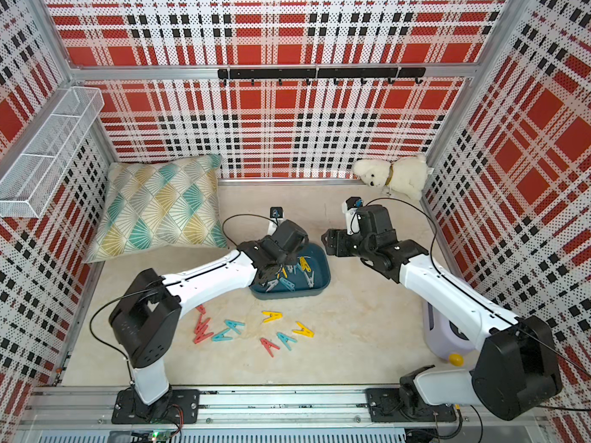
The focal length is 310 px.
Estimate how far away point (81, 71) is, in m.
0.902
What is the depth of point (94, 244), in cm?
92.1
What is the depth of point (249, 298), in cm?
93.1
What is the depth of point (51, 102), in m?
0.842
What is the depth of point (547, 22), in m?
0.727
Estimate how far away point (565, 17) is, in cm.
68.4
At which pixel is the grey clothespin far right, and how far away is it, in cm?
(311, 280), 95.4 cm
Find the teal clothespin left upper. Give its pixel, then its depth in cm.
(234, 324), 88.0 cm
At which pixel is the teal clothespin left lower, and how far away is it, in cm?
(217, 337), 85.0 cm
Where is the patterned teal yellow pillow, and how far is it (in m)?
(169, 204), 0.947 m
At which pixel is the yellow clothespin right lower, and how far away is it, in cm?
(303, 329), 86.9 cm
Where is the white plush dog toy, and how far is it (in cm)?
(408, 176), 115.8 cm
